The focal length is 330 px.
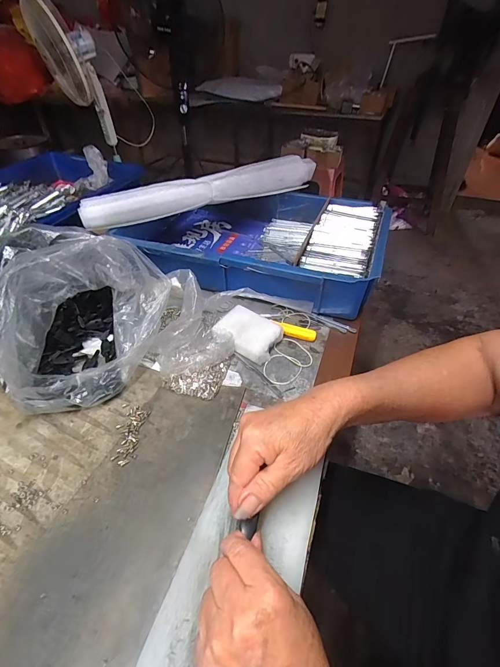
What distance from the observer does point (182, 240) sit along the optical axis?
26.04 inches

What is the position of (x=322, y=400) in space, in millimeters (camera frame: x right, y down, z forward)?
(61, 57, 281)

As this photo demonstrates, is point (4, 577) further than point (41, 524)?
No

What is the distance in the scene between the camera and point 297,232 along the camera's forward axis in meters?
0.657

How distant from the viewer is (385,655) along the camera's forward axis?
0.316 metres

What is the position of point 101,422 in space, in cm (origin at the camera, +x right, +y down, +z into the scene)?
(-16.4, 9.8, 36.8)

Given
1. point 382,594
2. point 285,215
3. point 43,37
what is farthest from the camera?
point 43,37

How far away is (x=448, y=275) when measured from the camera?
1.604 metres

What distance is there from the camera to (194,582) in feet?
0.829

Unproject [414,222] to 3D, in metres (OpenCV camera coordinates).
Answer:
(0.948, -0.641, 1.916)

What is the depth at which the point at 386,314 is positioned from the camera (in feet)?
4.736

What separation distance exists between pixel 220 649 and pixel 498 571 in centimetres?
19.1

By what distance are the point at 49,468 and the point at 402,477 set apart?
2.998ft

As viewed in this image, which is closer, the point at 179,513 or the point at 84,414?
the point at 179,513

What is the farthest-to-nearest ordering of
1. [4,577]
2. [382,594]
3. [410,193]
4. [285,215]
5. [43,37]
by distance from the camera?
[410,193] > [43,37] > [285,215] > [382,594] > [4,577]

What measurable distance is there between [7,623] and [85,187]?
25.66 inches

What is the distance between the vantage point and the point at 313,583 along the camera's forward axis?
363 mm

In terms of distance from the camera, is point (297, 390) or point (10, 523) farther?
point (297, 390)

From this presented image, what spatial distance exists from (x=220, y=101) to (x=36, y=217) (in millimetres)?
1449

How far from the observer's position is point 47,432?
1.170 ft

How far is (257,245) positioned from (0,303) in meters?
0.434

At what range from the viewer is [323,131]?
166.6 centimetres

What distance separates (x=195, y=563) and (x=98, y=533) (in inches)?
3.55
